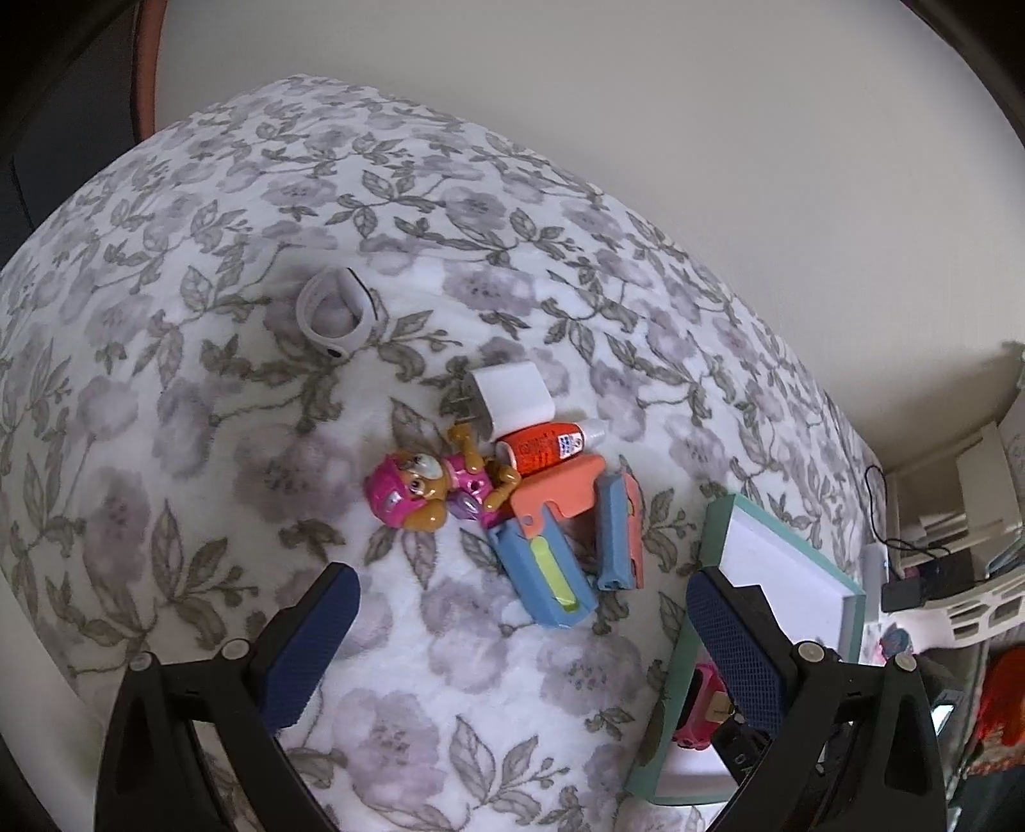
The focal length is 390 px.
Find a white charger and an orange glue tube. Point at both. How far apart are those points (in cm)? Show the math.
White charger: pixel (512, 396), depth ≈ 22.2 cm
Orange glue tube: pixel (544, 445), depth ≈ 22.4 cm
Offset across the image ≈ 3.3 cm
Depth offset = 22.4 - 22.2 = 0.2 cm
Distance = √(offset across the image² + depth offset²) = √(3.3² + 0.2²) = 3.3 cm
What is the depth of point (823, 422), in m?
0.418
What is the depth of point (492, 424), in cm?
21.3
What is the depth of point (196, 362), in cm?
17.9
